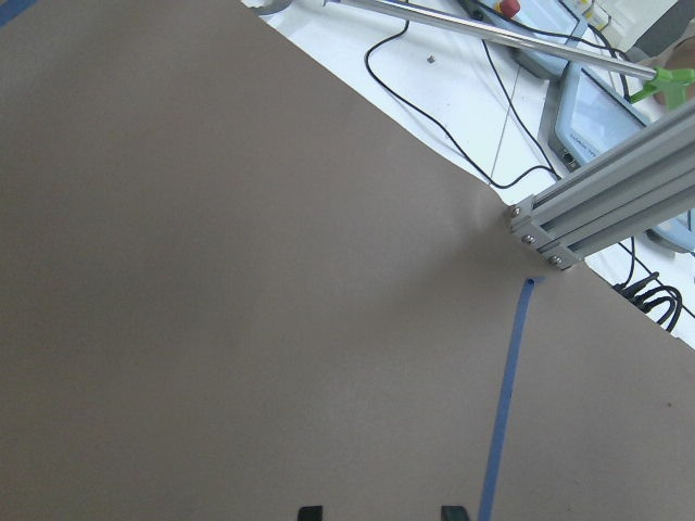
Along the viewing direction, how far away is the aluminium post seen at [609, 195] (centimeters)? Its depth is about 37.0 cm.
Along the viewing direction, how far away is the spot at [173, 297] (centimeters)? Its depth is about 27.3 cm.
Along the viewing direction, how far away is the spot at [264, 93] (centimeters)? Its depth is about 36.1 cm.
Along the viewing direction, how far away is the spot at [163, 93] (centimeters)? Its depth is about 32.0 cm.
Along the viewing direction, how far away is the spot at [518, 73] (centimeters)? Its depth is about 77.0 cm.
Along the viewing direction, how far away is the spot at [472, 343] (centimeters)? Its depth is about 36.8 cm.
